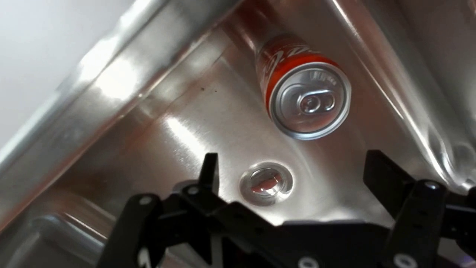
The can seen at (x=305, y=84) is the target. Does the round drain seen at (x=266, y=181) need to go farther from the camera or closer to it to reach it? Pick one.
A. closer
B. farther
A
To get the round drain seen at (x=266, y=181) onto the can seen at (x=305, y=84), is the required image direction down or up?
A. up
B. down
A
Is the round drain seen at (x=266, y=181) wider than 80 mm across?
A. Yes
B. No
B
